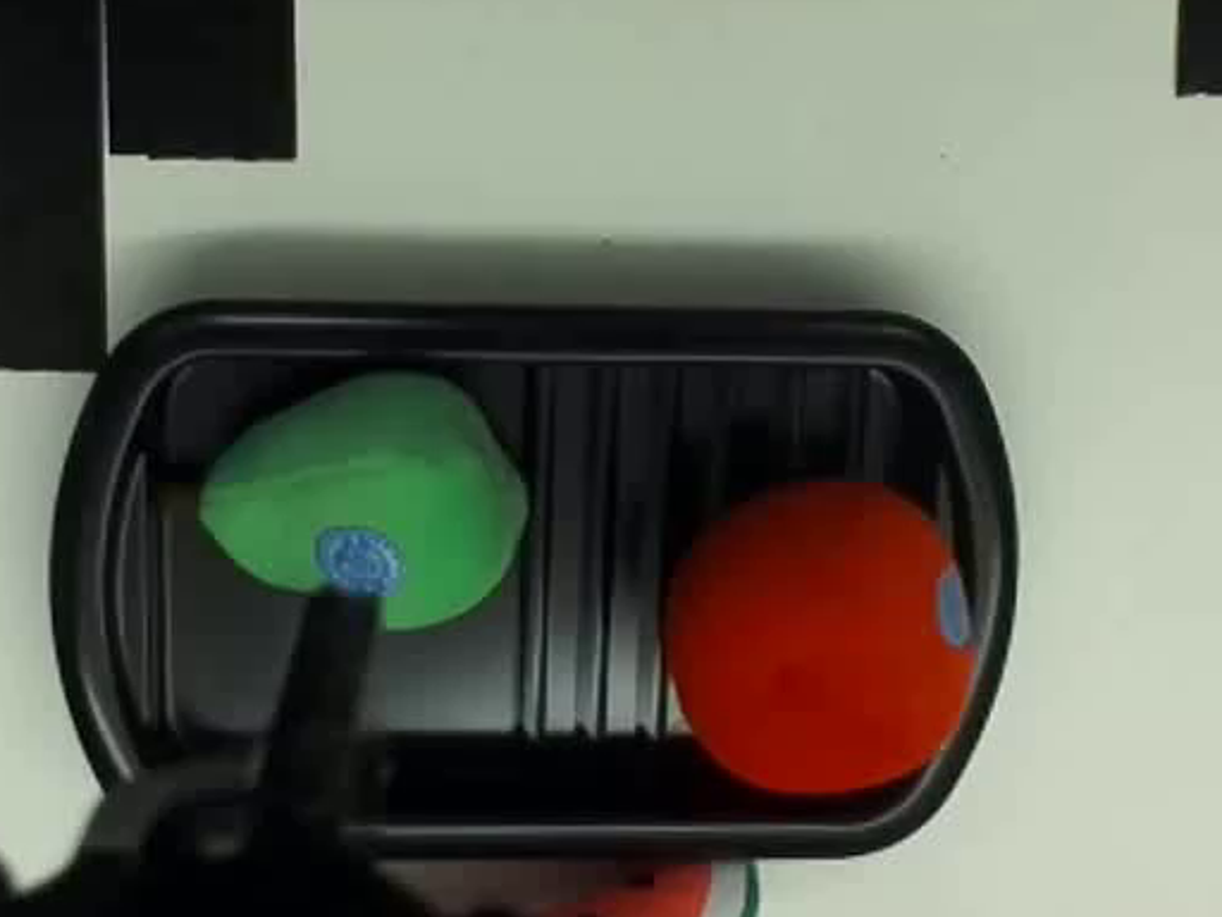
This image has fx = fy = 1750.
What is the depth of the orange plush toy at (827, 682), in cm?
43.5
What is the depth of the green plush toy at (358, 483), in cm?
45.1
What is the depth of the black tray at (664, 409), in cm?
48.8
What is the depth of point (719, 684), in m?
0.44
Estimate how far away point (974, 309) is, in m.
0.49
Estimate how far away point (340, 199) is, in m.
0.47
